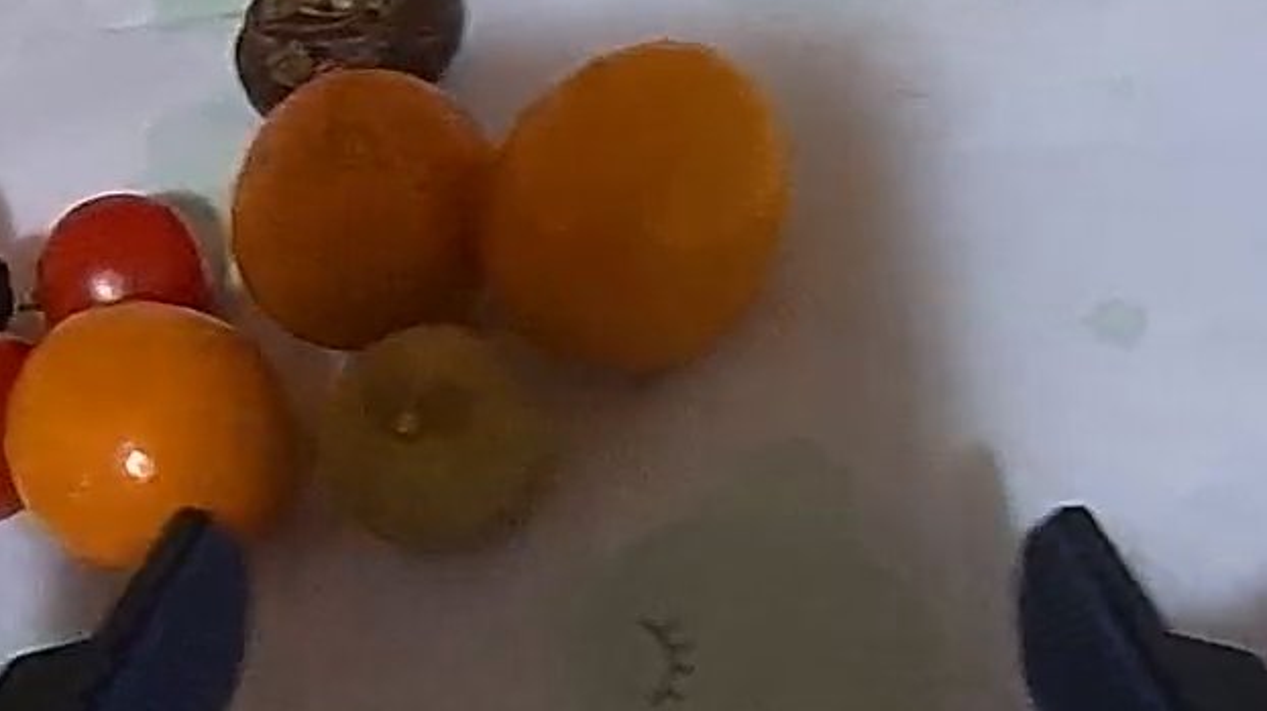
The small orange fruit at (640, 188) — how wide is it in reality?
Around 3.6 cm across.
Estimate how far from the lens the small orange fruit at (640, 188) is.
Maybe 14.6 cm.
